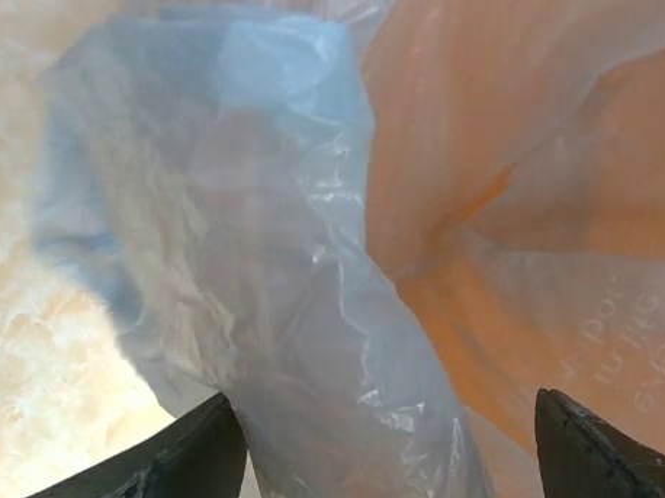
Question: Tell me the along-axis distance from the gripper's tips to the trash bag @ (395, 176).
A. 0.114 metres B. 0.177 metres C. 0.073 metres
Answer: B. 0.177 metres

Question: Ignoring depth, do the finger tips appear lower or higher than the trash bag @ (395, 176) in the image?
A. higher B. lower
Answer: B. lower

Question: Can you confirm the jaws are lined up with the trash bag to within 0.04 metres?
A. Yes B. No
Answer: B. No

